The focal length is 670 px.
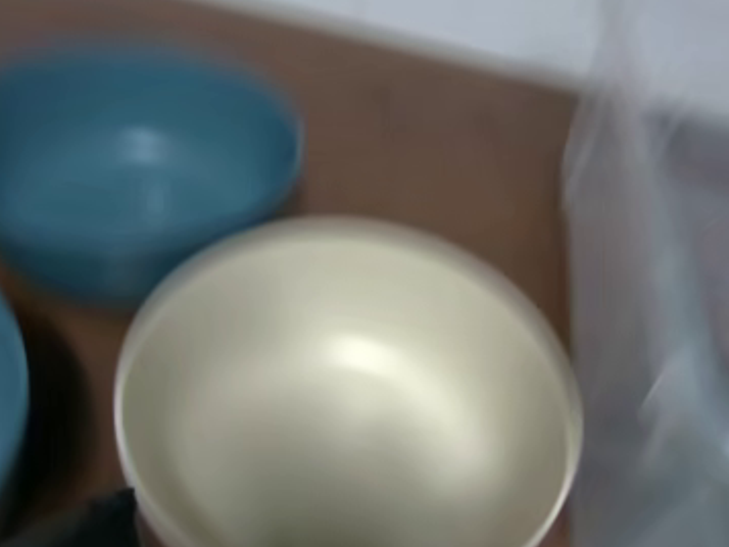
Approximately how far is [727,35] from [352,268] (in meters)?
0.336

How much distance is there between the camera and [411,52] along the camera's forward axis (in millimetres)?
613

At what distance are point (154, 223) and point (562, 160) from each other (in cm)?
31.4

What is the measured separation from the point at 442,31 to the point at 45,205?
0.384 metres

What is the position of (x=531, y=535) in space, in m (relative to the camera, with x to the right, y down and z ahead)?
(0.058, 0.091, 0.223)

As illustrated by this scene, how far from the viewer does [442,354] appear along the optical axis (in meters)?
0.316

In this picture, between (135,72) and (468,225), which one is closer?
(135,72)

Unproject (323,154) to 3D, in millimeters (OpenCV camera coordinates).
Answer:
(-27, -83, 472)

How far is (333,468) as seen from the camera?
0.976 feet

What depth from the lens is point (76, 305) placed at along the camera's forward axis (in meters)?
0.339

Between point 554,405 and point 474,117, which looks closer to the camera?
point 554,405

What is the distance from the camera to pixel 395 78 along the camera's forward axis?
0.572 meters

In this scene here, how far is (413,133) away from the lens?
0.514m

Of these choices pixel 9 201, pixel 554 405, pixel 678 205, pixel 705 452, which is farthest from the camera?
pixel 678 205

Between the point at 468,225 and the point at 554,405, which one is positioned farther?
the point at 468,225

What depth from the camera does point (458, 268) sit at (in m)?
0.305

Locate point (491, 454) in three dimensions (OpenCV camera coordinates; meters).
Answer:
(0.057, 0.082, 0.294)

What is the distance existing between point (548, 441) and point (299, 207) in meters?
0.228

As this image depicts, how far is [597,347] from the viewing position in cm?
32.8

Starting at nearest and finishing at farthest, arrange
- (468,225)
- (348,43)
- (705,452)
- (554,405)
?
(705,452) < (554,405) < (468,225) < (348,43)

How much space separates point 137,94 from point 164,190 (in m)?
0.059

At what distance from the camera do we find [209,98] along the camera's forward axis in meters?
0.411

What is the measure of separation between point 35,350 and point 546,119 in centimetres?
43.2
